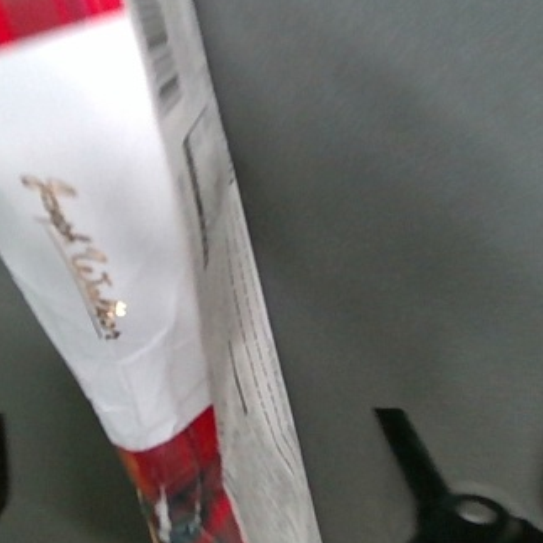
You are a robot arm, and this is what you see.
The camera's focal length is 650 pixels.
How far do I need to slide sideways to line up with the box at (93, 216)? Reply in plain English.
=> 11 mm left, roughly.
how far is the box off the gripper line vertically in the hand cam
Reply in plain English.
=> Nudge it 59 mm up.
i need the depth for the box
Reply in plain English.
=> Looks like 108 mm.
